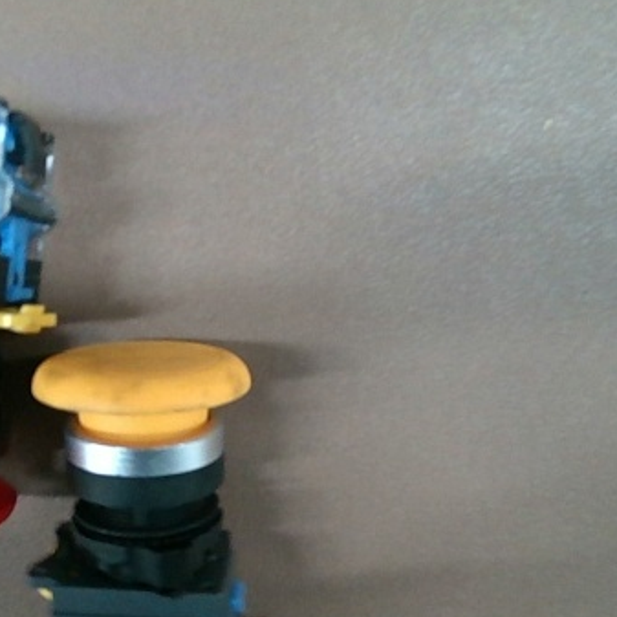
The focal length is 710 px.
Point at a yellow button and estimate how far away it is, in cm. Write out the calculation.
Location: (140, 392)
Endpoints: (33, 392), (246, 392)
Span in the image = 246 - 33 = 213 px
Real span ~ 3.7 cm
Depth = focal length * real span / span in the image = 710 * 3.7 / 213 = 12.3 cm
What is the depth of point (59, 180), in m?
0.14
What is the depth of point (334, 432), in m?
0.15
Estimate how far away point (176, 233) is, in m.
0.14
